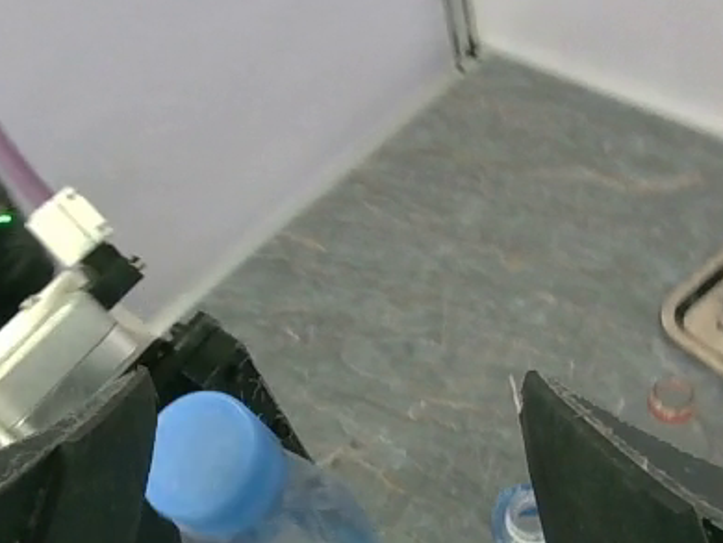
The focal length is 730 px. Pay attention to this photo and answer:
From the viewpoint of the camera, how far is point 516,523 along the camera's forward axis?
1.357ft

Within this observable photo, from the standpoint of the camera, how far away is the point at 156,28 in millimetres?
740

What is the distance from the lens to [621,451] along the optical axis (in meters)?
0.10

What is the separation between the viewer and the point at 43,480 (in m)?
0.09

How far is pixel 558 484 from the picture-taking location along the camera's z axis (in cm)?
12.3

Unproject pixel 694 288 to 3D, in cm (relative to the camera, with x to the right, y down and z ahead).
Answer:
(31.3, 1.6, 68.5)

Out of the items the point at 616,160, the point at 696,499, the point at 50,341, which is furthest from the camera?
the point at 616,160

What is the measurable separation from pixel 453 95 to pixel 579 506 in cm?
89.8

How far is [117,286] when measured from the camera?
0.695ft

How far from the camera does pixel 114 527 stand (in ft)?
0.39

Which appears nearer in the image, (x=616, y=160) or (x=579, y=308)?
(x=579, y=308)

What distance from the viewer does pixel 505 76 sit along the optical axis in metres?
0.96

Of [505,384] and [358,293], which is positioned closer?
[505,384]

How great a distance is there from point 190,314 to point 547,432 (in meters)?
0.76

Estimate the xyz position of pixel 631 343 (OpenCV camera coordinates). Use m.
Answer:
(0.250, 0.067, 0.675)

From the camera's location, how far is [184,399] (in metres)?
0.18

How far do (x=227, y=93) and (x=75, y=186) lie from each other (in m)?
0.20

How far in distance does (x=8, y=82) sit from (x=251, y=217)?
35.0 centimetres

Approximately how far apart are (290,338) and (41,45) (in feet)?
1.24

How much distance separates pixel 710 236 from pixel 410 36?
18.74 inches

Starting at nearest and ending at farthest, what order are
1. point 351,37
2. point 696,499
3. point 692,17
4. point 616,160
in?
point 696,499, point 692,17, point 616,160, point 351,37

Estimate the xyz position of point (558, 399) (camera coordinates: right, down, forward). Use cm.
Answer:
(3.4, 2.2, 12.5)

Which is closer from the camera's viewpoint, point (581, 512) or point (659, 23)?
point (581, 512)
